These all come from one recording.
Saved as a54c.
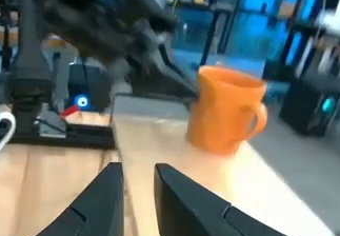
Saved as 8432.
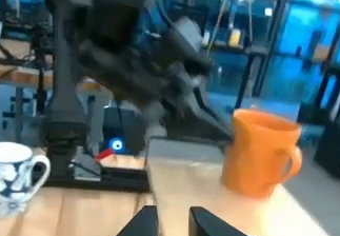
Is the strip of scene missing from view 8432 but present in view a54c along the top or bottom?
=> bottom
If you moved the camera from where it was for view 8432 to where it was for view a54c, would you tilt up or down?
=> down
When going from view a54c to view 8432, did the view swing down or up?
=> up
